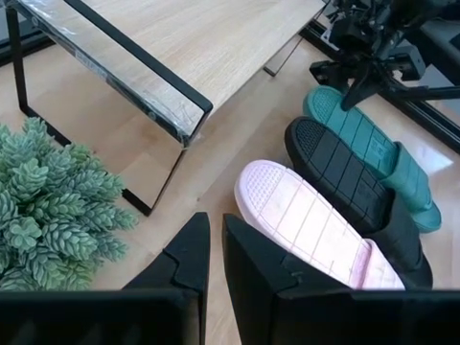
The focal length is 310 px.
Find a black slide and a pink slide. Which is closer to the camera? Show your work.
Black slide: pixel (329, 167), depth ≈ 39.8 cm
Pink slide: pixel (285, 209), depth ≈ 35.3 cm
Depths: 35.3 < 39.8
Closer to the camera: pink slide
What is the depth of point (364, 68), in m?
0.48
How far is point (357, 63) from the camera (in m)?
0.50
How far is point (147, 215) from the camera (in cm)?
35.7
